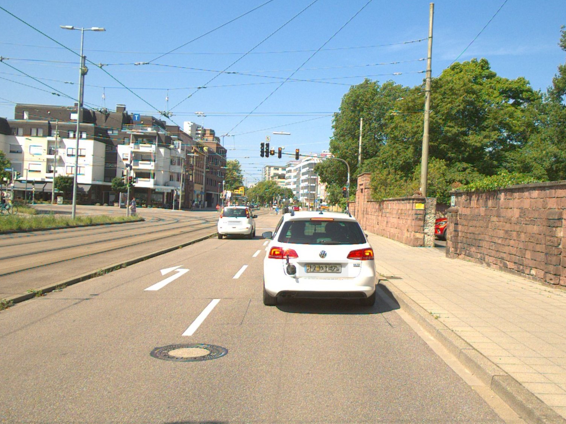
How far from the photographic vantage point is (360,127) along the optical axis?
58046 millimetres

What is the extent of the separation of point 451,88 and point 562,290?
123ft

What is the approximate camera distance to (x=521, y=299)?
950 cm

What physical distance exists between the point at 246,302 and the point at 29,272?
5700 millimetres

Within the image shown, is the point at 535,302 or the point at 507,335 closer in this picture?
the point at 507,335

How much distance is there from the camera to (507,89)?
51.7 m

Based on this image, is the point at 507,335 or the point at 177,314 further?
the point at 177,314

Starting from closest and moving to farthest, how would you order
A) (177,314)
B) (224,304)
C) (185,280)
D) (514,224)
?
(177,314) < (224,304) < (185,280) < (514,224)

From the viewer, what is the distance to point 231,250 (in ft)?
70.6

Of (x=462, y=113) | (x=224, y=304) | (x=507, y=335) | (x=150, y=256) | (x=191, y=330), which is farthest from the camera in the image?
(x=462, y=113)

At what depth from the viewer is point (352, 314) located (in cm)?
876

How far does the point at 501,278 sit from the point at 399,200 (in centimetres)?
1541

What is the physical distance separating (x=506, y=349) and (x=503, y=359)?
15.4 inches

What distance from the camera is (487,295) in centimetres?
990

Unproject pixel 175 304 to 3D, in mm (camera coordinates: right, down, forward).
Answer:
(-1691, 1405, 9692)

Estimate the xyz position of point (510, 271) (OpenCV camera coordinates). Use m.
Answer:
(5.37, 1.33, 14.04)

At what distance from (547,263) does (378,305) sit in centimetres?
472

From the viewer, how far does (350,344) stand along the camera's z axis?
680 cm

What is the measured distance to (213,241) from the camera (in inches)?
1096

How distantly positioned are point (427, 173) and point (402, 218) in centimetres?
328

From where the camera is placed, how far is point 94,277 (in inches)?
518

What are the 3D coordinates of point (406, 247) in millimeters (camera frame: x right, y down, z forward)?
(4909, 1328, 23756)

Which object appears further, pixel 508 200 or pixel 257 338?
pixel 508 200
